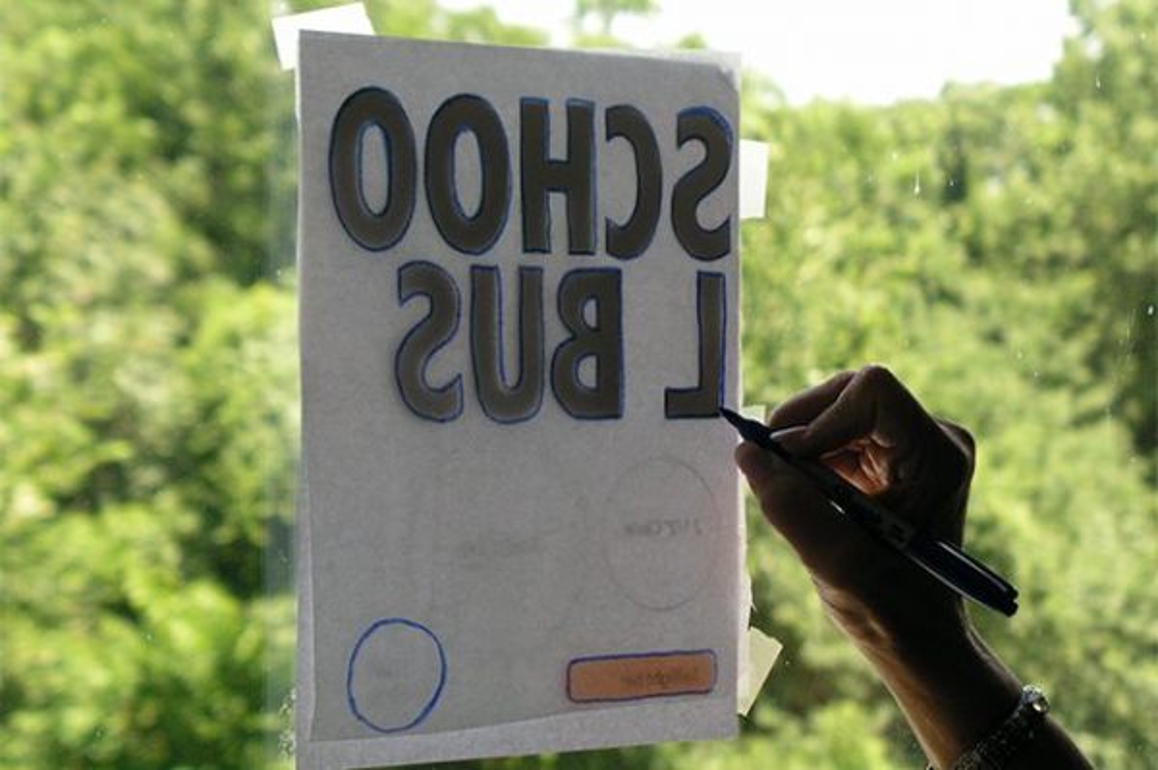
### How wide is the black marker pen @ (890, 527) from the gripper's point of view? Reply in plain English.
About 10 mm across.

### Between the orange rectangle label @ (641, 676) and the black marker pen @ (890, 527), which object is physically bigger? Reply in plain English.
Looks like the black marker pen.

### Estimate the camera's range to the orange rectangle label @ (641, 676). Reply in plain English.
I'd say 739 mm.

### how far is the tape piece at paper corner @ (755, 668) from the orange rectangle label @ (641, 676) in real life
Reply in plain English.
The distance is about 63 mm.

